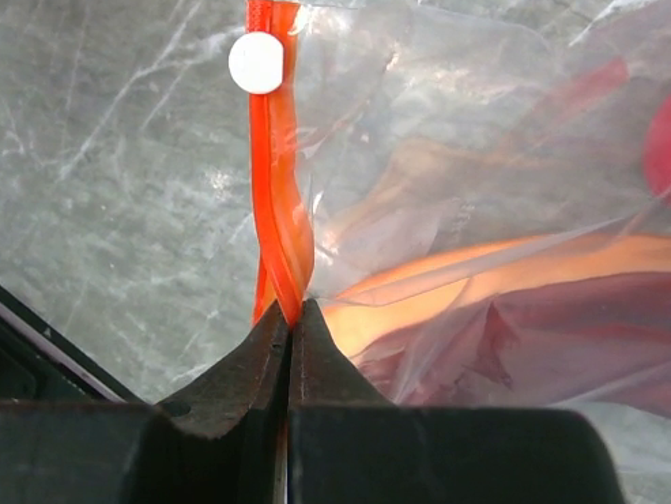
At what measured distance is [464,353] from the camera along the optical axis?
31.9 cm

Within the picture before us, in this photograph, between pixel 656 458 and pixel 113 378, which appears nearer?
pixel 656 458

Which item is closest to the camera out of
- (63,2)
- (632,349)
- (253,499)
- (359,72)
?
(253,499)

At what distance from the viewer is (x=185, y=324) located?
1.255ft

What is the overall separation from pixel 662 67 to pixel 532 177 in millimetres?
79

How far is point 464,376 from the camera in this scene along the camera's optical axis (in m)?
0.322

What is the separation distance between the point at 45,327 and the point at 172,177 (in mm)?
184

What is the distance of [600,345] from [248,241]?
0.716 ft

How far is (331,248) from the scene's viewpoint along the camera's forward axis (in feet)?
1.129

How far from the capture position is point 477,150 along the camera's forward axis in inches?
12.01

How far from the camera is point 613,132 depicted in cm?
27.7

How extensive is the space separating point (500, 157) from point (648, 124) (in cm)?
7.2

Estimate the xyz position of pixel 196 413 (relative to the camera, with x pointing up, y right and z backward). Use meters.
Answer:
(-0.022, -0.019, -0.071)

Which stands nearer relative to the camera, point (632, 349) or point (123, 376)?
point (632, 349)

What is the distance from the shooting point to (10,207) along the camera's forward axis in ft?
1.403

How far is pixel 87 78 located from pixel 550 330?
14.02 inches

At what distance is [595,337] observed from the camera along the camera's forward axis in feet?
0.958

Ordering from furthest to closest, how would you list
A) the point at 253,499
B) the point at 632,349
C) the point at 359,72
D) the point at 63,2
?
the point at 63,2 → the point at 359,72 → the point at 632,349 → the point at 253,499

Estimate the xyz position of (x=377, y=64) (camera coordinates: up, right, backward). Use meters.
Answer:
(0.111, 0.025, -0.315)

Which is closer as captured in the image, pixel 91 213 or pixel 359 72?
pixel 359 72

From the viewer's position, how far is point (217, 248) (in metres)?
0.364

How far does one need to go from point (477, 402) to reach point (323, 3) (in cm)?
25.5

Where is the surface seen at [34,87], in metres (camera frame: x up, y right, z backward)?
(0.128, -0.234, -0.401)
